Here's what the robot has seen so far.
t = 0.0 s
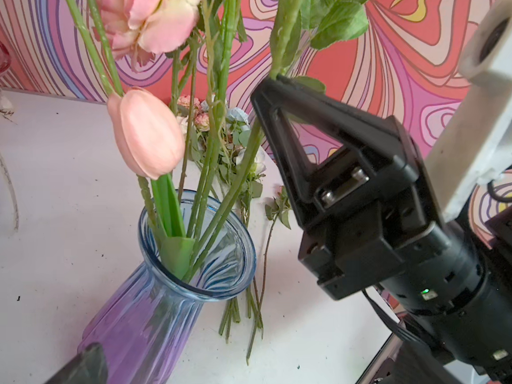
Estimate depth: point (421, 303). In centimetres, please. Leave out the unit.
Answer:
17.4
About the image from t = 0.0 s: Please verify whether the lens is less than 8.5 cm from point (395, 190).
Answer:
nope
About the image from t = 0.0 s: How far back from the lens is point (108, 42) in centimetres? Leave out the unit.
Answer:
15.8
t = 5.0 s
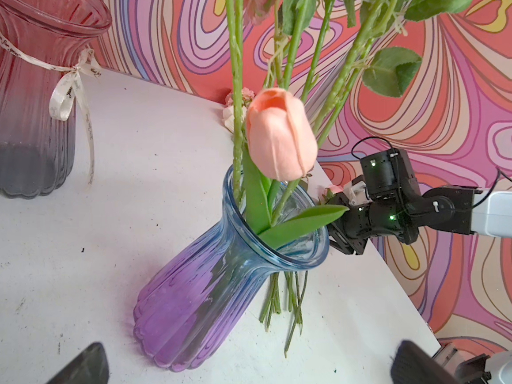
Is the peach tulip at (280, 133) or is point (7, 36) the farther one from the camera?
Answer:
point (7, 36)
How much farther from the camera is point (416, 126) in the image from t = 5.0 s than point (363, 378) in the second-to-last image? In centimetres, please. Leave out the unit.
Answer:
26.5
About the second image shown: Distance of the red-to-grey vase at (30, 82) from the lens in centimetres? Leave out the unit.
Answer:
26.5
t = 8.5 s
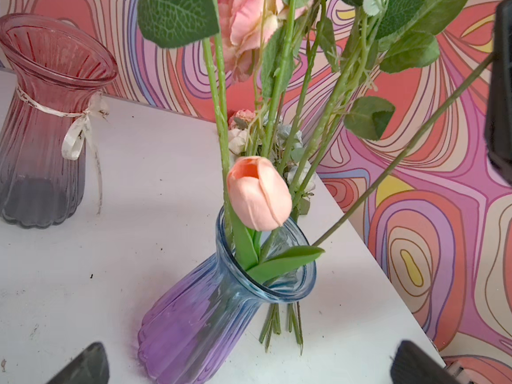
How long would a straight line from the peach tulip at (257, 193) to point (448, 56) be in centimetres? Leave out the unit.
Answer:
83.5
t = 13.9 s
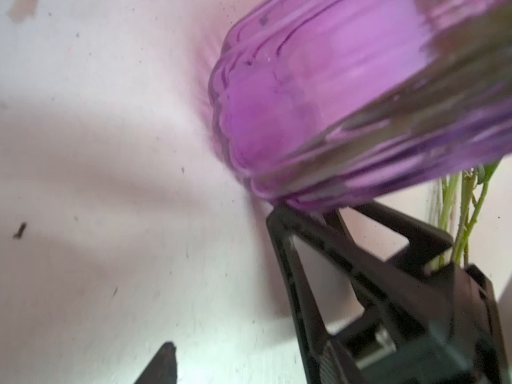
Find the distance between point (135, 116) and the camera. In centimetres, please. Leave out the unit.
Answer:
13.3
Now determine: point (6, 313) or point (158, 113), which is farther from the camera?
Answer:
point (158, 113)
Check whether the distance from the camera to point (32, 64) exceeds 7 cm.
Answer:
yep
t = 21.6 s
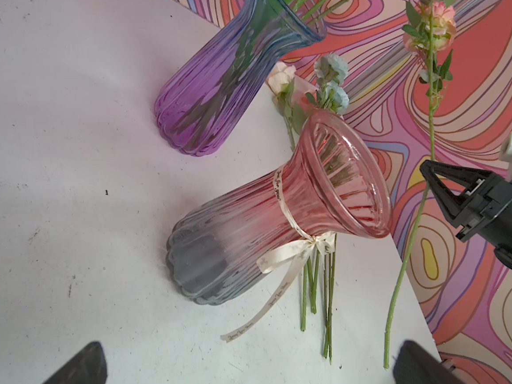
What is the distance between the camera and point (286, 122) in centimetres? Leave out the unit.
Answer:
64.8
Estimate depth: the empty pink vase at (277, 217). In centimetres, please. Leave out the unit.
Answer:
22.8
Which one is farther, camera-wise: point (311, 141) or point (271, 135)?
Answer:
point (271, 135)
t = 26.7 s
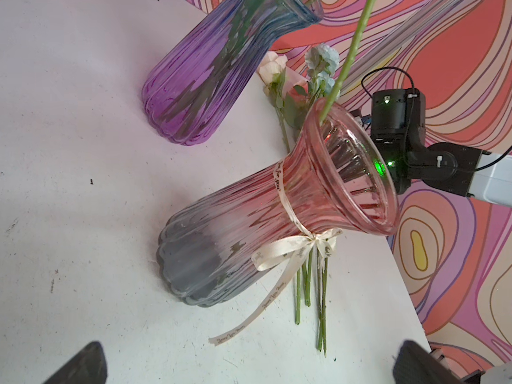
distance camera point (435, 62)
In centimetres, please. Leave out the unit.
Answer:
78.0
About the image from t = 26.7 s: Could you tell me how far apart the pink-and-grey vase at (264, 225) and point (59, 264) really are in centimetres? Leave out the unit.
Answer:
17.5
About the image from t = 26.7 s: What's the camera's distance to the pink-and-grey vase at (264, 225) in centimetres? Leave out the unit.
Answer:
22.3
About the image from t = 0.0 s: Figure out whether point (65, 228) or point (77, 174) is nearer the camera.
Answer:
point (65, 228)
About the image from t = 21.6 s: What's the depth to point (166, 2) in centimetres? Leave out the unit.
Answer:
53.8
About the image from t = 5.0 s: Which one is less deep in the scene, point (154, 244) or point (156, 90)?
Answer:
point (154, 244)
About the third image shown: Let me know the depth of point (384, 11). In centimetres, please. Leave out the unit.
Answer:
19.8
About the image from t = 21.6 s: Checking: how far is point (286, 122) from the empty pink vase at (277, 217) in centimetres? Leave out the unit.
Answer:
45.2
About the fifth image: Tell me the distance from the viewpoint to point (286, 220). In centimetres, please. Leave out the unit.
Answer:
22.4
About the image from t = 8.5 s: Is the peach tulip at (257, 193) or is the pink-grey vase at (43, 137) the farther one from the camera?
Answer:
pink-grey vase
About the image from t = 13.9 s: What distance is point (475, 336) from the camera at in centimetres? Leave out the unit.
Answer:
10.9
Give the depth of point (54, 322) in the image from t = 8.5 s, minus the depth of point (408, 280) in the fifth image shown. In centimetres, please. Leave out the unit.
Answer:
-39.7
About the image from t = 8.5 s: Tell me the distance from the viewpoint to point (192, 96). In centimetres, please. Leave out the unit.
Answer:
76.7
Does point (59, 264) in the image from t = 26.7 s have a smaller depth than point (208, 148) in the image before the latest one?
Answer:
yep
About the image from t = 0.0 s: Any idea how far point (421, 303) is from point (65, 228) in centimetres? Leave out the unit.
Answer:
43.9
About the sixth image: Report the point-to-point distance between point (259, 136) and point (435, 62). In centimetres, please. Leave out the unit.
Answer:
55.9
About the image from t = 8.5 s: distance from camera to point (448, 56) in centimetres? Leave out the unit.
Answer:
75.8
